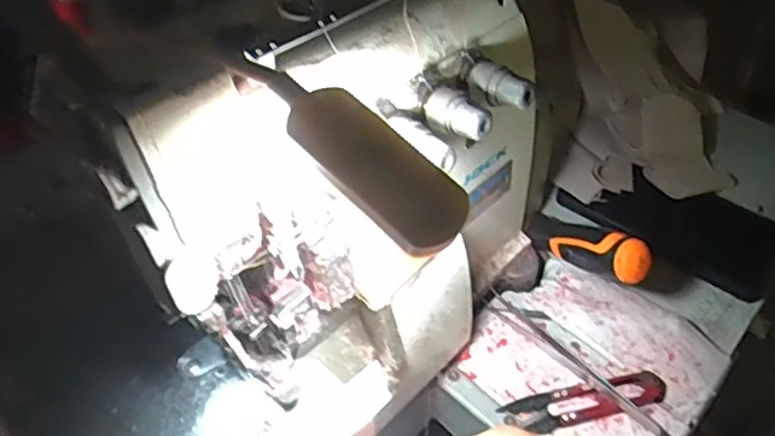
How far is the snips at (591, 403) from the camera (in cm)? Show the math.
Edges: (503, 424), (665, 383)
Real size ≈ 10.4 cm
Size in the image = √((665 − 503)² + (424 − 383)²) = 167 px
Focal length ≈ 680 px
Depth = focal length × real size / size in the image = 680 × 10.4 / 167 = 42.3 cm
